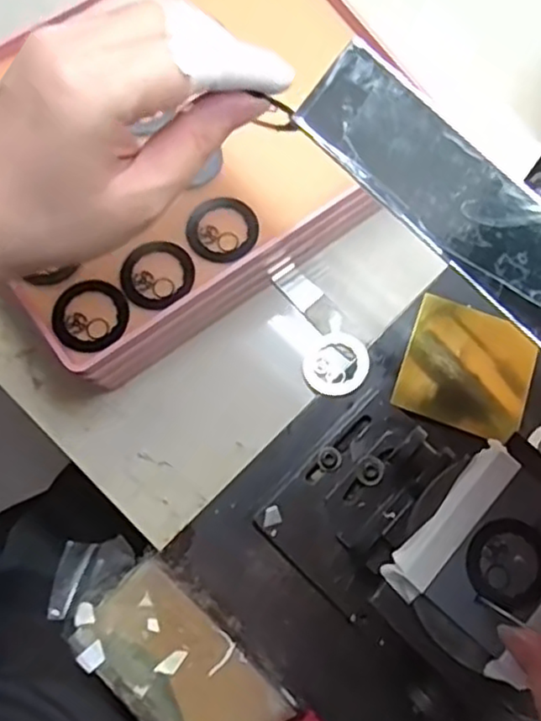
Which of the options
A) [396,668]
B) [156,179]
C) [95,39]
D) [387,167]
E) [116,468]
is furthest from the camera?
[116,468]

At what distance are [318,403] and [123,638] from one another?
15.7 centimetres

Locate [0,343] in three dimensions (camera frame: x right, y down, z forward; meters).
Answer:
(-0.150, -0.010, 0.398)

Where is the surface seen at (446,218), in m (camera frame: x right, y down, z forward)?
(0.030, -0.024, 0.111)

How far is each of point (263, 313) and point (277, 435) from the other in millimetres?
74

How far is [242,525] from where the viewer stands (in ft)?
1.210

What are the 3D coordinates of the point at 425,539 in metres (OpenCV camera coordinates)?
(0.070, 0.079, 0.294)

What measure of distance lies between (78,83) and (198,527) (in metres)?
0.232

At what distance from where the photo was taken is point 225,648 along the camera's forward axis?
0.354m

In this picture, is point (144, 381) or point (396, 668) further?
point (144, 381)

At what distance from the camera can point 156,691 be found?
13.79 inches

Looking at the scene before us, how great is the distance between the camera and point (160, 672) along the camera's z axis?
1.154 ft

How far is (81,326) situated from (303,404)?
0.414 ft

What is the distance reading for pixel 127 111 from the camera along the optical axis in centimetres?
23.5

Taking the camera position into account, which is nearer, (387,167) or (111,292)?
(387,167)

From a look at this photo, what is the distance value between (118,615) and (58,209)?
0.216 meters

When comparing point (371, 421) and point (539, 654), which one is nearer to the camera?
point (539, 654)

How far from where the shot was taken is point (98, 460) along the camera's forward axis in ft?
1.256

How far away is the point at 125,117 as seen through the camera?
236 millimetres

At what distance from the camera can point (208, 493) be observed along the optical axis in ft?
1.241

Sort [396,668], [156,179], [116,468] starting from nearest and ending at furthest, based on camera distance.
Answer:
[156,179], [396,668], [116,468]

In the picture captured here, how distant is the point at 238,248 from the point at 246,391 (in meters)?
0.085

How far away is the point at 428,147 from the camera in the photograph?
4.34 inches
